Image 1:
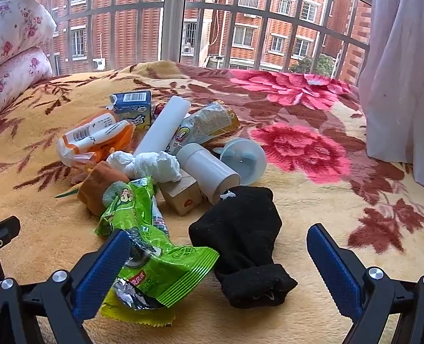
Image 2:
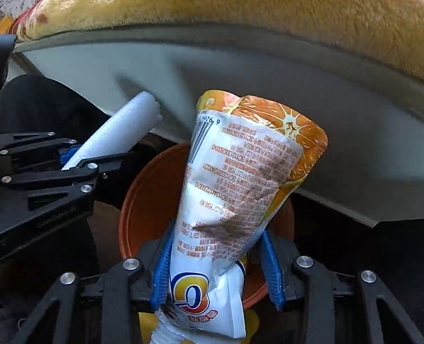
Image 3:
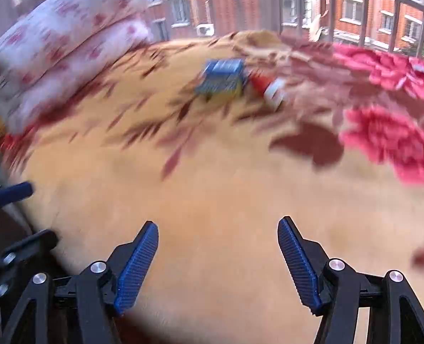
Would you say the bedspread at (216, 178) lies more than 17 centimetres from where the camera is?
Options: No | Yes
Yes
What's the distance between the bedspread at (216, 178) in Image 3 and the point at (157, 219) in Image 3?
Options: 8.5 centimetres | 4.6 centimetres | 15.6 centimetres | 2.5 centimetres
8.5 centimetres
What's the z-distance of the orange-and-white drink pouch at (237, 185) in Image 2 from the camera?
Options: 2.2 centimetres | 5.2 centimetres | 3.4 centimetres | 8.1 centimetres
8.1 centimetres
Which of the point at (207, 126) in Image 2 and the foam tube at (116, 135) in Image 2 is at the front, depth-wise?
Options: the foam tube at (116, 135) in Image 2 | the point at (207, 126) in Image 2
the point at (207, 126) in Image 2
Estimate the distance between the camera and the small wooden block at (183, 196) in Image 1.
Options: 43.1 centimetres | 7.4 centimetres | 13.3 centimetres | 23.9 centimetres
23.9 centimetres
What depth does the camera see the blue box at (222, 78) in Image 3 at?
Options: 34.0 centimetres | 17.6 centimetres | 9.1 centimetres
34.0 centimetres
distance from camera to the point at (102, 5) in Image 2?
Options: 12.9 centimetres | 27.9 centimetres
12.9 centimetres
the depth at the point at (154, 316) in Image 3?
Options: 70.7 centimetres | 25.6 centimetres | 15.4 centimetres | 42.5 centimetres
15.4 centimetres
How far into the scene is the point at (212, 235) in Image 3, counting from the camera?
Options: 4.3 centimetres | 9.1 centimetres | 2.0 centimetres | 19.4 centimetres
19.4 centimetres
